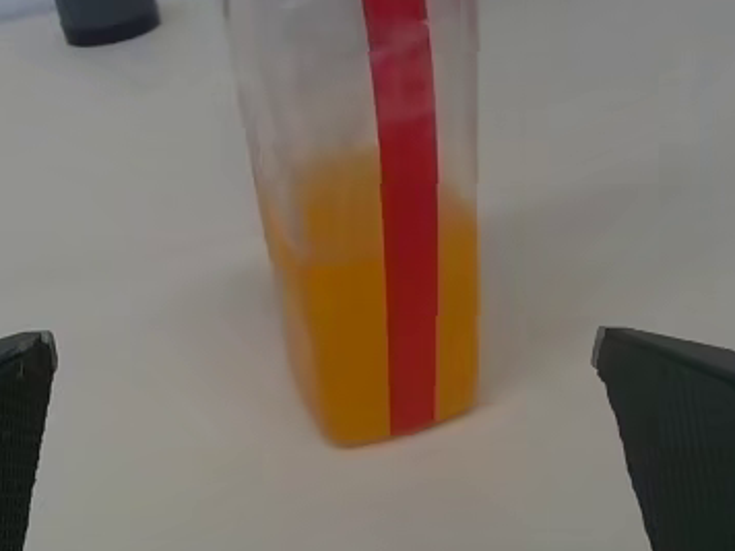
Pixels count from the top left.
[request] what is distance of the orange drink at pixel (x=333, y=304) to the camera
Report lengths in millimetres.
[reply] Approx. 187 mm
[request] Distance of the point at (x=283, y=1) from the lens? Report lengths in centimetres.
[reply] Approx. 15.1 cm
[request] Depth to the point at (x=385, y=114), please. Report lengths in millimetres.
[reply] Approx. 164 mm
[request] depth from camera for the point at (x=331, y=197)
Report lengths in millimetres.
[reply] Approx. 173 mm
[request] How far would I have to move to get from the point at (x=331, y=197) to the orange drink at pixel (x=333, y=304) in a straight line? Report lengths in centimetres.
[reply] Approx. 2.7 cm
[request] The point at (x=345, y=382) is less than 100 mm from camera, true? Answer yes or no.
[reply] No
